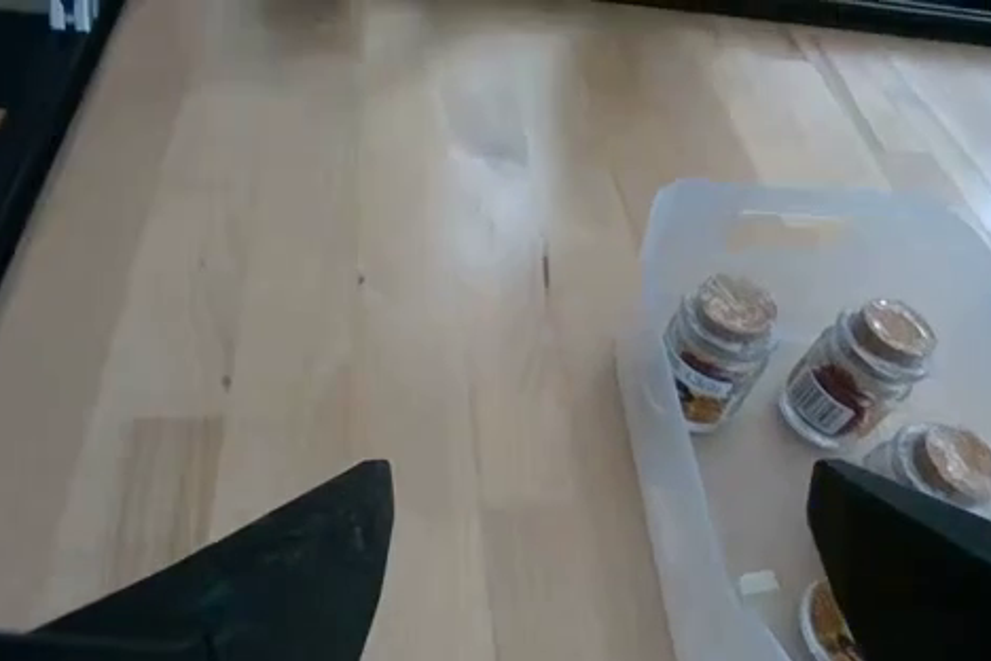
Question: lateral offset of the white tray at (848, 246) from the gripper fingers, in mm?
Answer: Maybe 126 millimetres to the right.

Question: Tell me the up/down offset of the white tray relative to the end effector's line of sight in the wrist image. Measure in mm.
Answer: Target offset 4 millimetres up.

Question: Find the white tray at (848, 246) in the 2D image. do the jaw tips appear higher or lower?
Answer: The jaw tips are lower in the 2D image.

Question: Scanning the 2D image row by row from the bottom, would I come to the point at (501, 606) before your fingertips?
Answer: Yes.

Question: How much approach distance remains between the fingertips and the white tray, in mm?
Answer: About 212 millimetres.

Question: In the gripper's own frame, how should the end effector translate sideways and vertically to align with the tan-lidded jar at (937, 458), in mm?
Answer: You'd move 119 millimetres to the right and 47 millimetres down.

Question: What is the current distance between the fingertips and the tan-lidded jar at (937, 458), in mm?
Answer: Approximately 166 millimetres.

